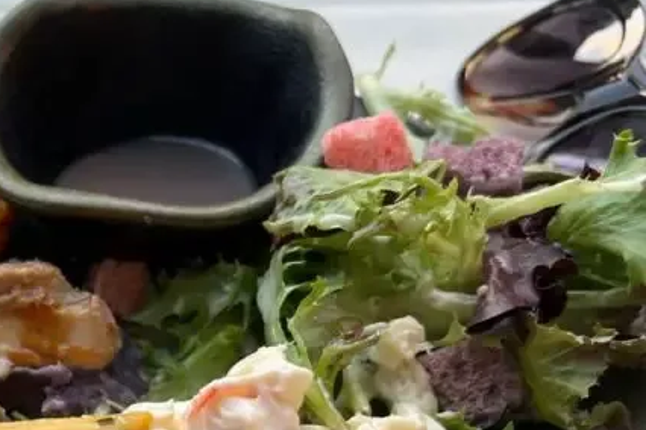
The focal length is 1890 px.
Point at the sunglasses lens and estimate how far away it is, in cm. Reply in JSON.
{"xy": [557, 53], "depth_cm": 50.4}
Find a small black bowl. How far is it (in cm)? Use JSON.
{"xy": [149, 93], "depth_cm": 46.5}
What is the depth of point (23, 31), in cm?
43.8
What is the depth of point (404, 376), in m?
0.384
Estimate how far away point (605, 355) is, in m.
0.374
